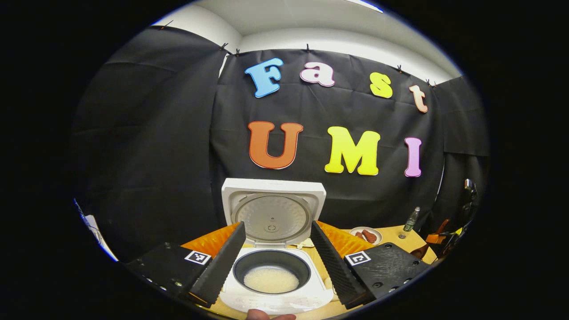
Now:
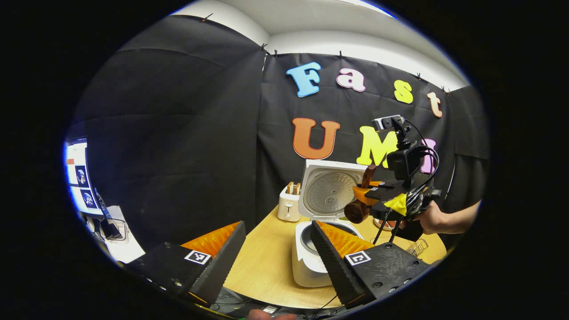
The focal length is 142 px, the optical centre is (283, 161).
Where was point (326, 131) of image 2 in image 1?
[286, 135]
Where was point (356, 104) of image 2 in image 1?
[323, 102]
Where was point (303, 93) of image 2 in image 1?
[261, 92]
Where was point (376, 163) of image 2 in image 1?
[349, 170]
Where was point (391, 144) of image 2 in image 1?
[367, 146]
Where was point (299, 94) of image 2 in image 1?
[257, 94]
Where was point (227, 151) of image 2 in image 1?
[178, 162]
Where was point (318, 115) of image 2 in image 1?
[278, 117]
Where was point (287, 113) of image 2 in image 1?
[243, 117]
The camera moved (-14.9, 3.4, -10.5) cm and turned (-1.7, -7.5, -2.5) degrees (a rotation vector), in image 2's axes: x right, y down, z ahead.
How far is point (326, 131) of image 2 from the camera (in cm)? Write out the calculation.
In image 1: (286, 135)
Lens distortion: too large to triangulate
Depth by eye ~ 86.3 cm
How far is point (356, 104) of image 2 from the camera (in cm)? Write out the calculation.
In image 1: (323, 102)
Lens distortion: too large to triangulate
Depth by eye ~ 79.4 cm
